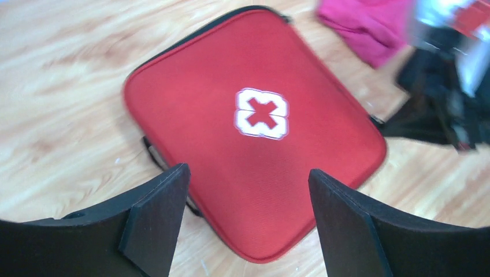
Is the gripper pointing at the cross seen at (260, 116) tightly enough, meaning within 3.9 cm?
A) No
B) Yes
A) No

